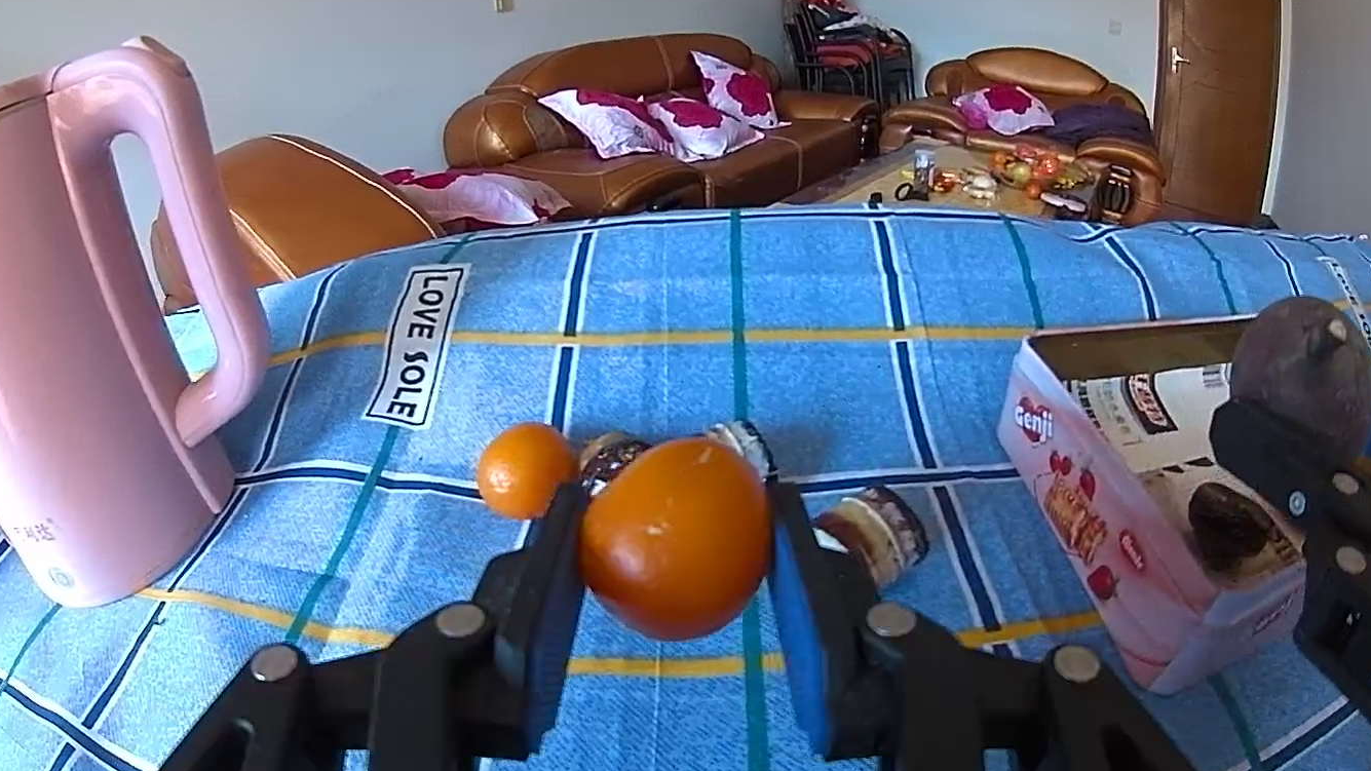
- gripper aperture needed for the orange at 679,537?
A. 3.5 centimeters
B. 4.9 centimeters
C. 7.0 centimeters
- A
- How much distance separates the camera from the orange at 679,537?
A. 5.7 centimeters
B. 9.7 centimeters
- B
